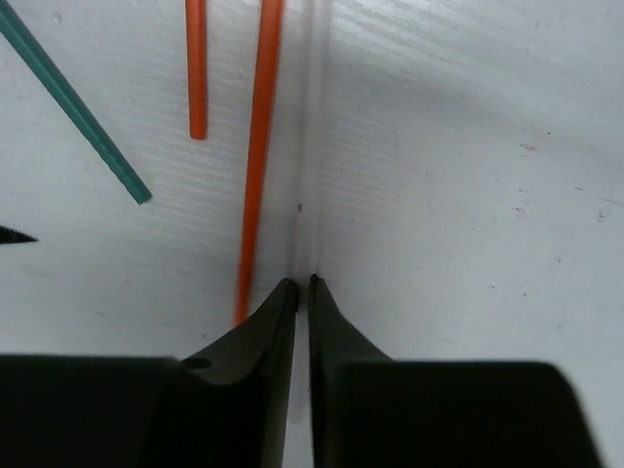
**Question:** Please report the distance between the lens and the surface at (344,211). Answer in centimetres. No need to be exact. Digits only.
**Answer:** 14

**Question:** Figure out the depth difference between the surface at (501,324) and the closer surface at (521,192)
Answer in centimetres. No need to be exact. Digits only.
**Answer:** 2

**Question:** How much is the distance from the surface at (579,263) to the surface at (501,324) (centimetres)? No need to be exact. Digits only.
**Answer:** 4

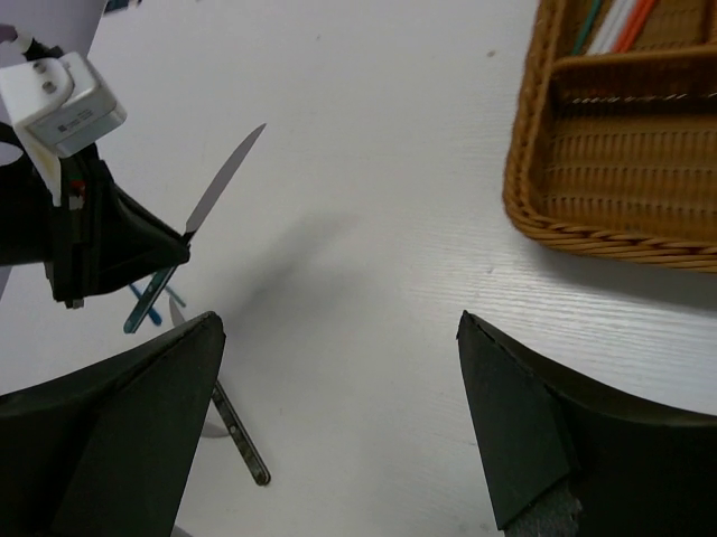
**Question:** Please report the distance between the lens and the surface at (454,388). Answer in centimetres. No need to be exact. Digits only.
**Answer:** 33

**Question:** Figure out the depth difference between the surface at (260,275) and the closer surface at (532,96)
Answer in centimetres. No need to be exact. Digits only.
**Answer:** 15

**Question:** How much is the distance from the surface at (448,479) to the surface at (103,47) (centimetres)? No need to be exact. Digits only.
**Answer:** 84

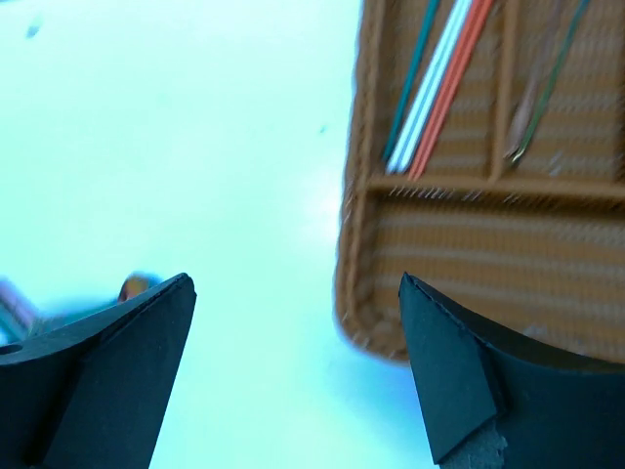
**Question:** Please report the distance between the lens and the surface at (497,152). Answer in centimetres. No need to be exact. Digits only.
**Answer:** 26

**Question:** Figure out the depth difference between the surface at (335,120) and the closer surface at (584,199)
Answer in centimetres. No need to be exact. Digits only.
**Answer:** 11

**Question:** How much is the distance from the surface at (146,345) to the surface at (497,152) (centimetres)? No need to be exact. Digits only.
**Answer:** 25

